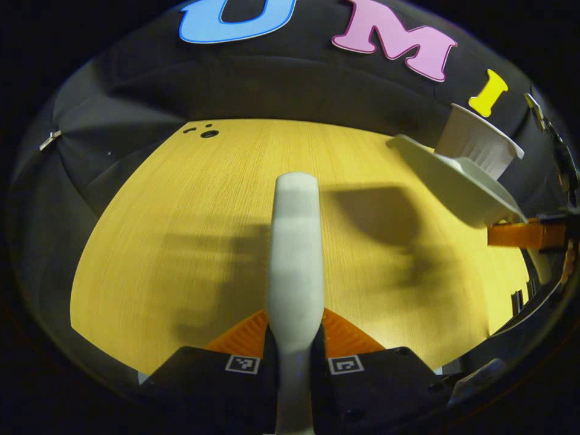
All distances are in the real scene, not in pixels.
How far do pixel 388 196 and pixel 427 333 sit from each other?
0.294m

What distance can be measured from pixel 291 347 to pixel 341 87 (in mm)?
632

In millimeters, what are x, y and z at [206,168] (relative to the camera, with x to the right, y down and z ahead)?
(-176, -119, 372)

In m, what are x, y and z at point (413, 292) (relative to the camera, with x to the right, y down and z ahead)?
(0.177, 0.121, 0.216)

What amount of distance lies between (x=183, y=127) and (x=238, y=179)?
44.7 centimetres

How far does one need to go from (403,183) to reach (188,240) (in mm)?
450

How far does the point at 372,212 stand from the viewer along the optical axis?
12.42 inches

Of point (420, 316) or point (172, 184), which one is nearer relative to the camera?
point (420, 316)

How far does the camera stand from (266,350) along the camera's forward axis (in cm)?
7.9

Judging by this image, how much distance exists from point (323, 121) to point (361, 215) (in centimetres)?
44.5

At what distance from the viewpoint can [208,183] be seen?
1.111ft

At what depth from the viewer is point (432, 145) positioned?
0.567 meters

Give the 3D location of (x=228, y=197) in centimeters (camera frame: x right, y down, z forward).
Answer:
(-10.6, -3.8, 31.7)

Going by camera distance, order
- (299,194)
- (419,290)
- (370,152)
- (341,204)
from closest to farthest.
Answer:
(299,194) < (419,290) < (341,204) < (370,152)

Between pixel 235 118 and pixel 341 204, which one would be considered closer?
pixel 341 204

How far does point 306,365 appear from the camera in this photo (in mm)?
82

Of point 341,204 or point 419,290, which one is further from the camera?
point 341,204

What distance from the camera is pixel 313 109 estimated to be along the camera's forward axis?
1.728ft

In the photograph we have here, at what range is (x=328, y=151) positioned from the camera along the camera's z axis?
0.449 m

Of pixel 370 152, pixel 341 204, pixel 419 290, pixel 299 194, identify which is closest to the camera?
pixel 299 194

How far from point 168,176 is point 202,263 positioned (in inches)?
9.96

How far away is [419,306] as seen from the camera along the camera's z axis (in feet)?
0.658

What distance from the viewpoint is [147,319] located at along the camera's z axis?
163mm
